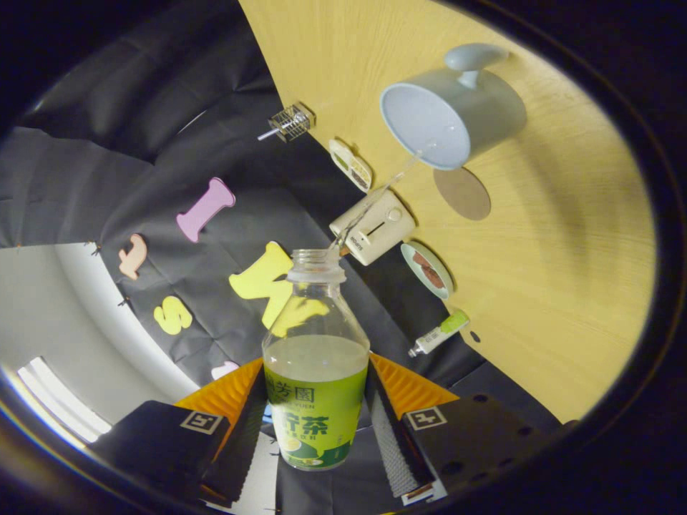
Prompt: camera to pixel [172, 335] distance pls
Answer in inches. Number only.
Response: 35.9

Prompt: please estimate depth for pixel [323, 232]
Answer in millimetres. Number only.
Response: 795

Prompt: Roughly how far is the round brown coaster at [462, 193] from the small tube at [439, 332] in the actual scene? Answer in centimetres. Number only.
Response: 46.5

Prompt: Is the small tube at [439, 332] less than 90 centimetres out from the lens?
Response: Yes

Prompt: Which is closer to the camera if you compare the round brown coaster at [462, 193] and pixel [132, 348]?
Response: round brown coaster at [462, 193]

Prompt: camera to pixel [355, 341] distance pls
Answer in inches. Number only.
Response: 4.5

